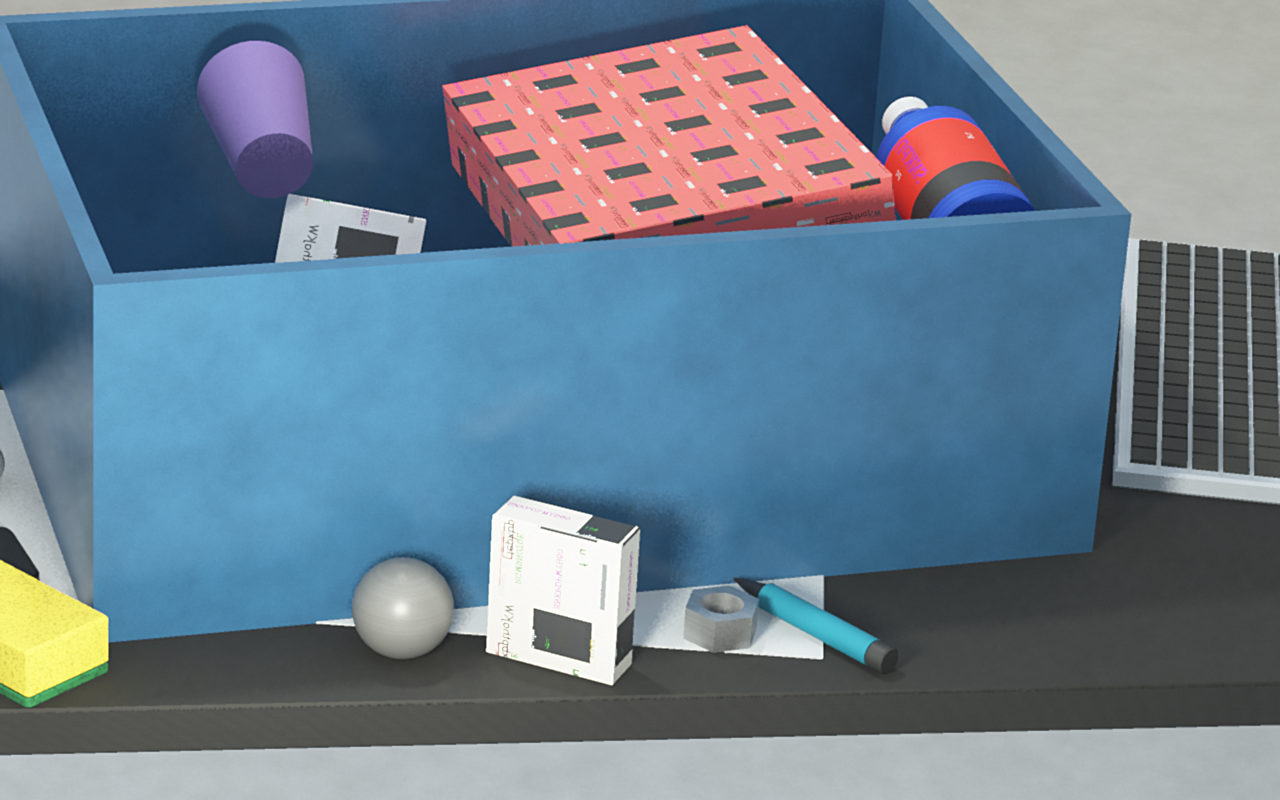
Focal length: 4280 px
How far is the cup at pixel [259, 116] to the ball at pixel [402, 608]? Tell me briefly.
Between the cup at pixel [259, 116] and the ball at pixel [402, 608], the distance is 0.38 metres.

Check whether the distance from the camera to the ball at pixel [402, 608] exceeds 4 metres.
no

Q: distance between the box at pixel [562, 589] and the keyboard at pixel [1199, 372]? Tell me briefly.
distance from the box at pixel [562, 589] to the keyboard at pixel [1199, 372] is roughly 0.57 metres

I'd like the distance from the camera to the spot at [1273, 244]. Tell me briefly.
The depth of the spot at [1273, 244] is 4.89 metres.

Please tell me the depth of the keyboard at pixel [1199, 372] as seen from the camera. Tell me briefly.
From where the picture was taken, the keyboard at pixel [1199, 372] is about 2.75 metres away.

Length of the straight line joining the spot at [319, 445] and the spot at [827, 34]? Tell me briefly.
As the crow flies, the spot at [319, 445] to the spot at [827, 34] is 0.58 metres.

